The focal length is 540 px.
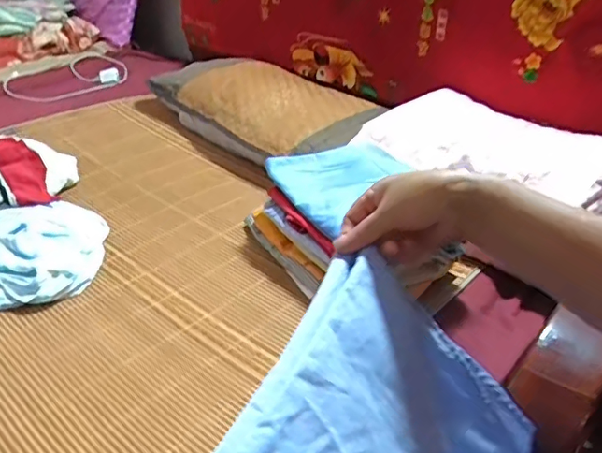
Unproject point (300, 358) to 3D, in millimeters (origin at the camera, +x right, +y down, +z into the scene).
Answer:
(0, 94, 382)

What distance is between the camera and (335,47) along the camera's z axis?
1.260 m

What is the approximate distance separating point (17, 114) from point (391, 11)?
2.970 feet

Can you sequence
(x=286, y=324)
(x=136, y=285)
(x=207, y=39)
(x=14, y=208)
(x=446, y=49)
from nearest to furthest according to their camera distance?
(x=286, y=324) → (x=136, y=285) → (x=14, y=208) → (x=446, y=49) → (x=207, y=39)

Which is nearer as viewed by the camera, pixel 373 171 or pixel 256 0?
pixel 373 171

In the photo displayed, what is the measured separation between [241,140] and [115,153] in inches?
10.97

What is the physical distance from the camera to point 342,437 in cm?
37.5

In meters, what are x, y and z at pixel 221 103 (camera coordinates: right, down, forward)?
(-0.164, -0.252, 1.098)

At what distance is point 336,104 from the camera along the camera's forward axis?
1154 mm

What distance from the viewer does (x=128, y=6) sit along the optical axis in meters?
1.667

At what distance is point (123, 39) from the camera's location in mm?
1679

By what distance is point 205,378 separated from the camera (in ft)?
1.978

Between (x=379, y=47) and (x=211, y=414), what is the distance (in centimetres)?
90.7

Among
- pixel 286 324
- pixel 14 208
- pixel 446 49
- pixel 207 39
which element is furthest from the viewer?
pixel 207 39

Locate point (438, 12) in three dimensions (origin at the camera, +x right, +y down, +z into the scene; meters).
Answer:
(0.276, -0.427, 1.071)

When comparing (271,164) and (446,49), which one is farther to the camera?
(446,49)

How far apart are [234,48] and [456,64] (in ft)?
2.149

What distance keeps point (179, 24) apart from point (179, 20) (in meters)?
0.016

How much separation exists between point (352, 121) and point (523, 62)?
0.336 meters

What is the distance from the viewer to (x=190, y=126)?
120.1 cm

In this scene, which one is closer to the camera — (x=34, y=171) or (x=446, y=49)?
(x=34, y=171)

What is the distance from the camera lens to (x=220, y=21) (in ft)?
4.885

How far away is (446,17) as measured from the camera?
106.4 centimetres
